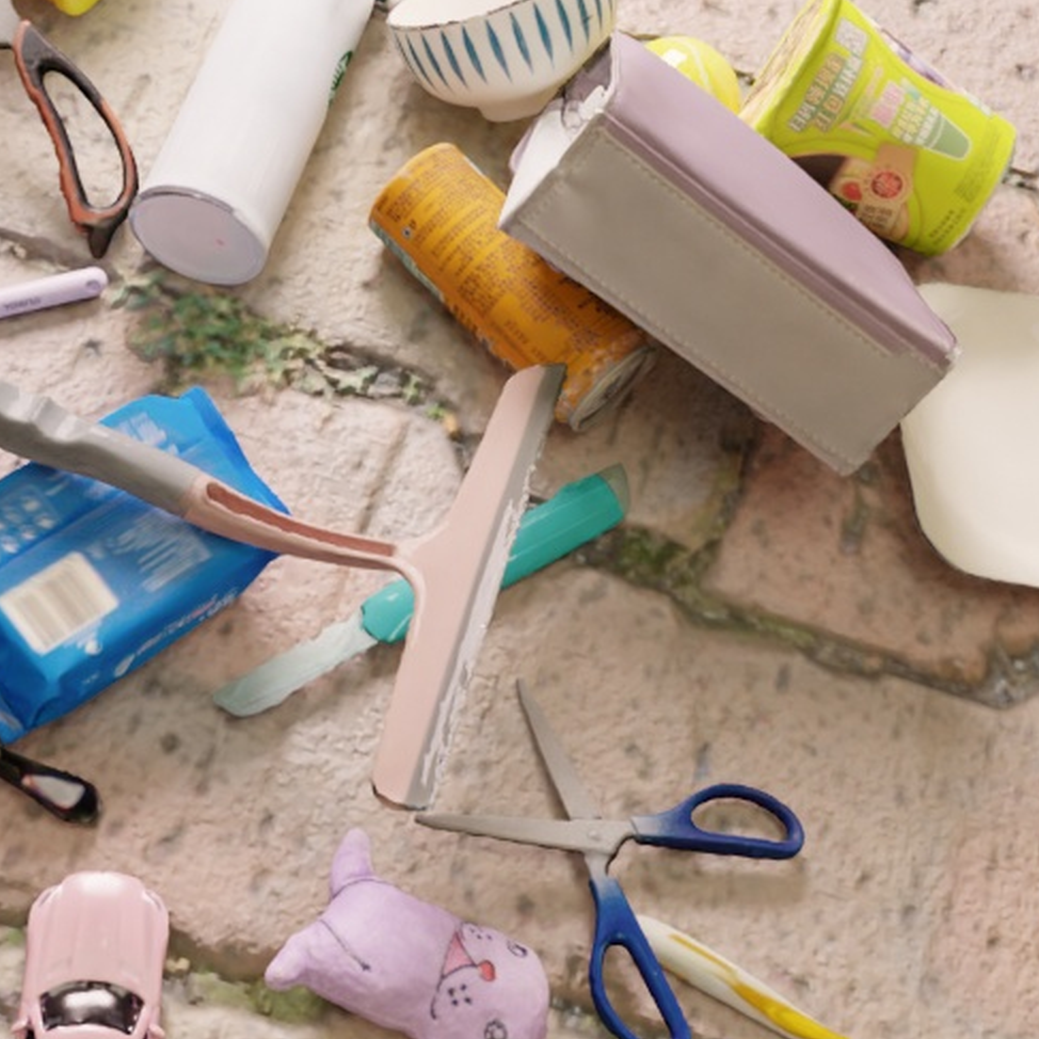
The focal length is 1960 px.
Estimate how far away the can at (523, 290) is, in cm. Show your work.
Edge pixels: (395, 171), (620, 396)
Actual span parallel to the image plane ≈ 15.0 cm
Apparent span = sqrt((620 - 395)^2 + (396 - 171)^2) = 318 px
Distance from the camera = focal length * actual span / apparent span = 1960 * 15.0 / 318 = 92.5 cm
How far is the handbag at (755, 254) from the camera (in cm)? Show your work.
Edge pixels: (540, 114), (927, 394)
Actual span parallel to the image plane ≈ 22.0 cm
Apparent span = sqrt((927 - 540)^2 + (394 - 114)^2) = 478 px
Distance from the camera = focal length * actual span / apparent span = 1960 * 22.0 / 478 = 90.2 cm
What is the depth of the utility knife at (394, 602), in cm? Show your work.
Edge pixels: (221, 710), (628, 487)
Actual span parallel to the image plane ≈ 20.4 cm
Apparent span = sqrt((628 - 221)^2 + (710 - 487)^2) = 464 px
Distance from the camera = focal length * actual span / apparent span = 1960 * 20.4 / 464 = 86.2 cm
